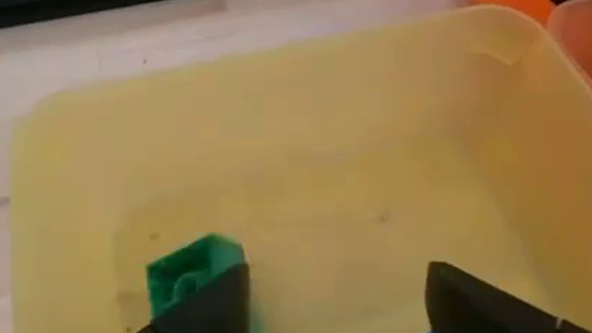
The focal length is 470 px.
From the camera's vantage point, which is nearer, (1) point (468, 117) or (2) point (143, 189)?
(2) point (143, 189)

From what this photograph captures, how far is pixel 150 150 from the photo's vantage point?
18.4 cm

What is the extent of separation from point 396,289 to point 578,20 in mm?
132

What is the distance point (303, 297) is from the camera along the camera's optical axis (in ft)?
0.607

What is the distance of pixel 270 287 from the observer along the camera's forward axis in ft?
0.613

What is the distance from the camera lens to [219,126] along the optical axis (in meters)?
0.187

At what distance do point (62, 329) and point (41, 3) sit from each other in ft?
0.668

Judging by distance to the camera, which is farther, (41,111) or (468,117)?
(468,117)

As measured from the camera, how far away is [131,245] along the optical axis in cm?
19.3

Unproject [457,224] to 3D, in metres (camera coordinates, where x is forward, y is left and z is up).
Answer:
(0.203, -0.070, -0.025)

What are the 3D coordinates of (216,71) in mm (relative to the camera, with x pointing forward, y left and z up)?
(168, 28, 34)

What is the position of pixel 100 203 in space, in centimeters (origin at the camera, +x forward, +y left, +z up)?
(18.1, 7.7, -1.5)

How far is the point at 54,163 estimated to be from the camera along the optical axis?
0.532ft

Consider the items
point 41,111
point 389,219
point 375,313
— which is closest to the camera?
point 41,111

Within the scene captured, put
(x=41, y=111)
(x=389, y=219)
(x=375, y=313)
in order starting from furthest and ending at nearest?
1. (x=389, y=219)
2. (x=375, y=313)
3. (x=41, y=111)

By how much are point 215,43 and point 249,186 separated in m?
0.097

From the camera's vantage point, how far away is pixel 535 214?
0.624 ft

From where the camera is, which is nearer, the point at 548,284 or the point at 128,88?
the point at 128,88

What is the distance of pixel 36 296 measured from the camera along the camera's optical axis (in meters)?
0.132

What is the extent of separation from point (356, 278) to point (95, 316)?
0.327 ft

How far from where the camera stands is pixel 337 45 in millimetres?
175

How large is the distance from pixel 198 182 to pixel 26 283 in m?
0.086

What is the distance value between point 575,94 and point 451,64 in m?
0.050
